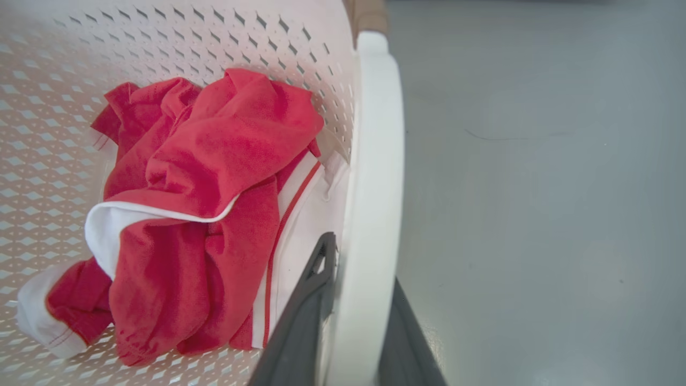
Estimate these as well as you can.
1. please estimate depth for point (222, 318)
Measure in centimetres.
Roughly 16.5 cm
2. Is point (226, 99) nearer the camera than point (66, 83) is?
Yes
3. Between point (226, 99) and point (66, 329), what's the distance? Measure in centimetres.
Roughly 17.9 cm
4. What's the depth to point (467, 309)? Measure in centimetres.
Roughly 18.5 cm
5. I'm trying to figure out if point (169, 149) or point (524, 339) is closer to the camera. Which?
Point (169, 149)
6. More than 9 cm between the camera and point (66, 329)?
Yes
7. How far is point (222, 318) away from point (467, 309)? Measure in centimetres.
Roughly 16.6 cm
